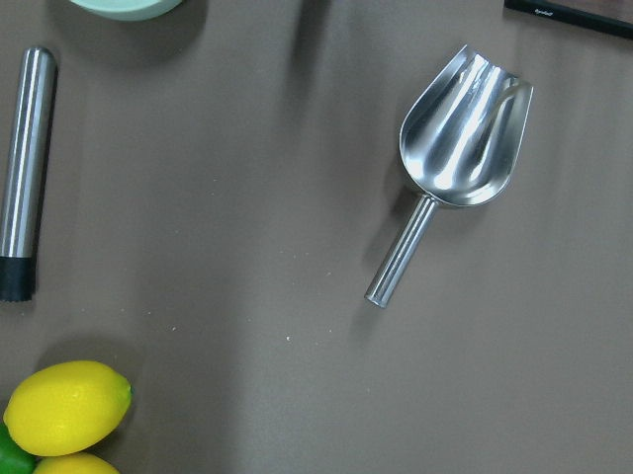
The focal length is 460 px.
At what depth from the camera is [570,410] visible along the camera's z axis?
1.356ft

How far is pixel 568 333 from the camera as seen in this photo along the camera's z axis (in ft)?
1.356

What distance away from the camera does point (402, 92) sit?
1.329 feet

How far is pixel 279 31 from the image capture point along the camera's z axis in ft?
1.309

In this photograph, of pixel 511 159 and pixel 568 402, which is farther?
pixel 568 402

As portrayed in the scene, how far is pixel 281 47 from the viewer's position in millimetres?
399

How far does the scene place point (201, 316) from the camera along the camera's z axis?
1.293 ft

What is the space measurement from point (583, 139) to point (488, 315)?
0.597 feet

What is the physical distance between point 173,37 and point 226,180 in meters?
0.131

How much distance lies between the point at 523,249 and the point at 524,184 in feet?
0.193

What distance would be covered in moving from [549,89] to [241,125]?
0.278 metres

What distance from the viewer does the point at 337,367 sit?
401 millimetres

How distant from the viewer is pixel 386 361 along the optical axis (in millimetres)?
403

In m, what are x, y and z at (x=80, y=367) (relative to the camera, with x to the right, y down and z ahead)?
(-0.183, 0.102, 0.352)

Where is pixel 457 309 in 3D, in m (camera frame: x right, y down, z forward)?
(0.124, 0.066, 0.407)

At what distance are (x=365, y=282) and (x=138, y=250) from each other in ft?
0.647

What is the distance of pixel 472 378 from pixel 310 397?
14.5 centimetres

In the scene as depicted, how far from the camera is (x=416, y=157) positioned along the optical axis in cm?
37.6

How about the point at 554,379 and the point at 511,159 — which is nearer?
the point at 511,159

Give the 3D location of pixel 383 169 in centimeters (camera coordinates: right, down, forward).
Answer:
(5.8, -5.9, 40.4)
